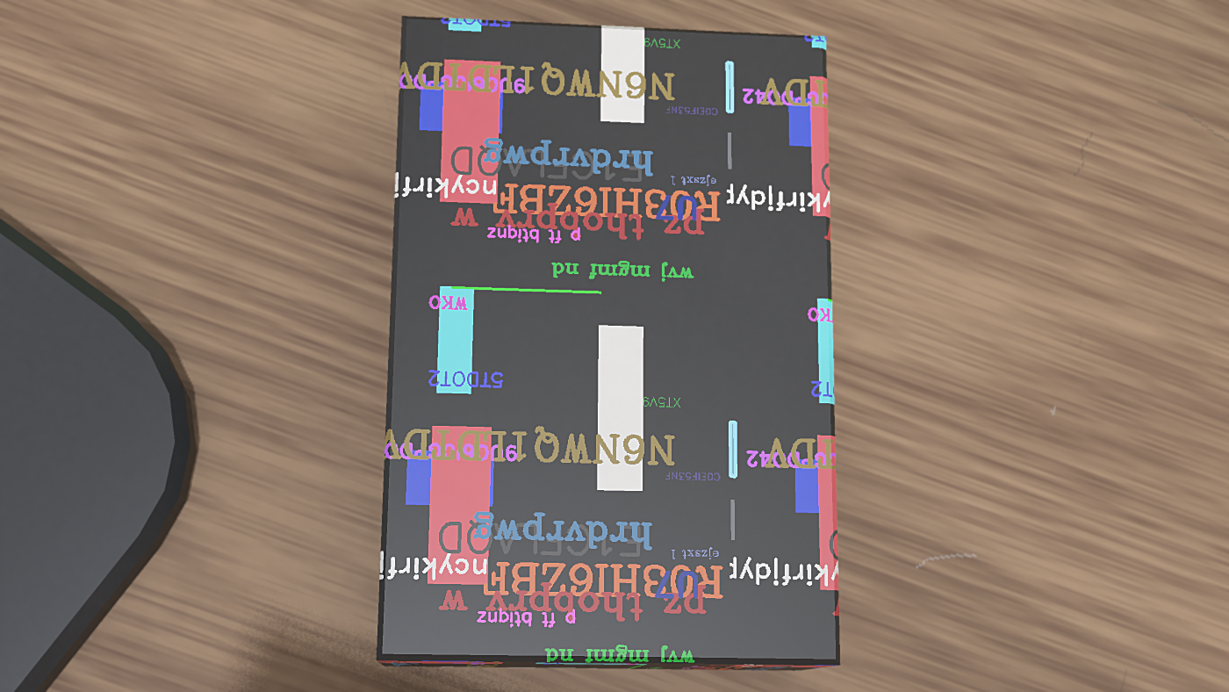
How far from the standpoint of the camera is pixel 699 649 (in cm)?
22.5

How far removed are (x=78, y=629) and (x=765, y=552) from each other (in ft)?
0.330

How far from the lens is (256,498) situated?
0.252 meters

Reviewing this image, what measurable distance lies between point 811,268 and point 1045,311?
0.181 ft

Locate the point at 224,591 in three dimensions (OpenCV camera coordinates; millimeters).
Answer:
(-60, 38, 249)

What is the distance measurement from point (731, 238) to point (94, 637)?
0.113 metres

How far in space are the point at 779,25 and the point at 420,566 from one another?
0.116m

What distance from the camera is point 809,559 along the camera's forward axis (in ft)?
0.751

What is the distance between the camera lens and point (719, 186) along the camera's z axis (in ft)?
0.787

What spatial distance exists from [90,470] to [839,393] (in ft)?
0.385

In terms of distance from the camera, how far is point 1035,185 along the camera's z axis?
27.7cm

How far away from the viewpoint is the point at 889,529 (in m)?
0.261

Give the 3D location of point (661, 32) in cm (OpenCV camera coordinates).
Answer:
(0.7, -4.7, 24.4)

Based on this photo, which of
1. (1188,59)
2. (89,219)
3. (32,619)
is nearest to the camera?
(32,619)

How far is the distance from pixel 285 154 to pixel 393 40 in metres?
0.027

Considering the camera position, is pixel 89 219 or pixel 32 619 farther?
pixel 89 219

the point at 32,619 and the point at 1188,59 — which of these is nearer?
the point at 32,619

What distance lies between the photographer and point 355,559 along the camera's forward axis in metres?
0.252

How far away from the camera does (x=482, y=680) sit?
250mm

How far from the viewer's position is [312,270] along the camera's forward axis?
0.261 metres

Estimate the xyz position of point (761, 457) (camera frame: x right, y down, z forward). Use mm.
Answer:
(21, 16, 231)

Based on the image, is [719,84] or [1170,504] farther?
[1170,504]

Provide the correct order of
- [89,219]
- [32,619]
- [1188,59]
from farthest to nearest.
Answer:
[1188,59]
[89,219]
[32,619]
